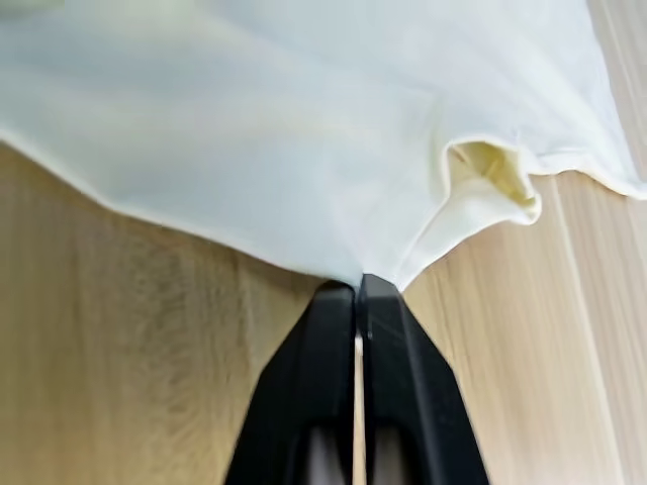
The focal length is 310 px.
The range from the camera to pixel (x=36, y=163) is eight centimetres.
Between pixel (x=390, y=266) and pixel (x=126, y=292), the one that comes first in depth is pixel (x=126, y=292).
From where the picture was taken, pixel (x=156, y=101) is about nine centimetres away.
Seen from the camera, pixel (x=549, y=195) lies at a depth of nineteen centimetres.
The real-world distance between pixel (x=126, y=292) and pixel (x=598, y=322) is approximately twenty-seven centimetres.
The estimated depth of pixel (x=598, y=322) from the camera is twenty-one centimetres.
Pixel (x=447, y=252) appears at a camera distance of thirteen centimetres.
The distance separating pixel (x=36, y=163) and pixel (x=447, y=252) is roughly fourteen centimetres.
